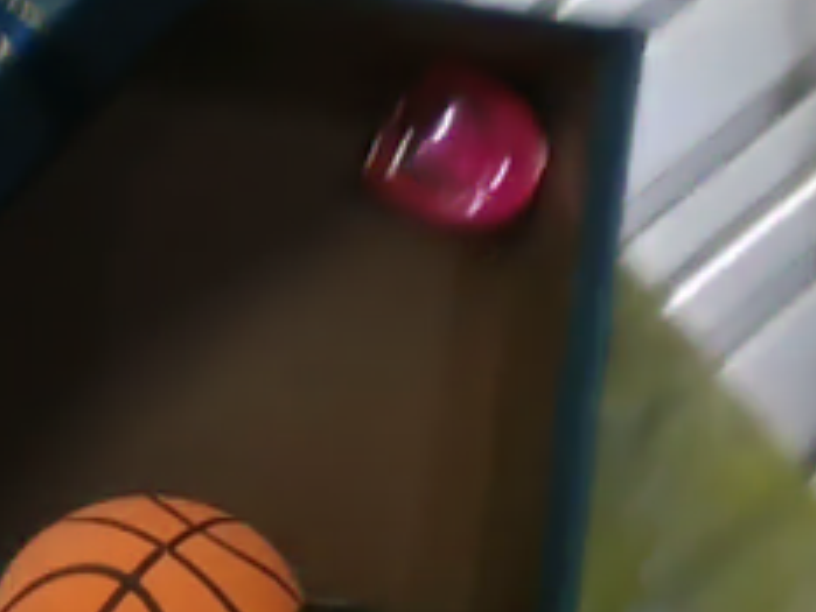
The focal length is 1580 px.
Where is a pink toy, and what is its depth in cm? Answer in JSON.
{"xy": [457, 155], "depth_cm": 39.2}
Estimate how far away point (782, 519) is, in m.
0.41
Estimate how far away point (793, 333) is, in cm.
41.4
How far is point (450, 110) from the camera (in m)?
0.39
